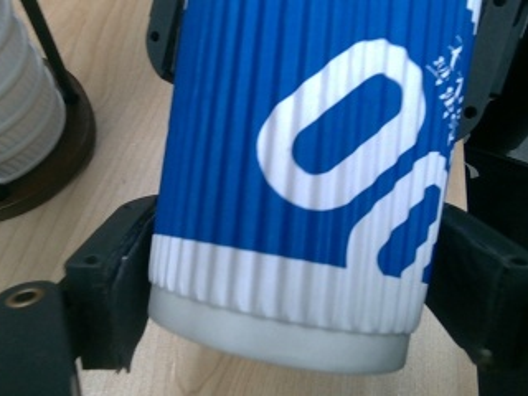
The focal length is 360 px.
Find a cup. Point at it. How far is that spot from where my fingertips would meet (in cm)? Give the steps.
Where the fingertips would meet: pixel (276, 222), depth ~ 11.4 cm
Cup: pixel (319, 93), depth ~ 5.8 cm
Forward = object depth - fingertip depth = 5.8 - 11.4 = -5.6 cm
Right of the fingertips ~ 0.2 cm
Down from the fingertips ~ -2.4 cm
Distance = sqrt(forward**2 + right**2 + down**2) = sqrt((-5.6)**2 + 0.2**2 + (-2.4)**2) = 6.1 cm
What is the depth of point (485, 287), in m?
0.070
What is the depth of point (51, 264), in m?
0.169
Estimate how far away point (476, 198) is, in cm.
33.4
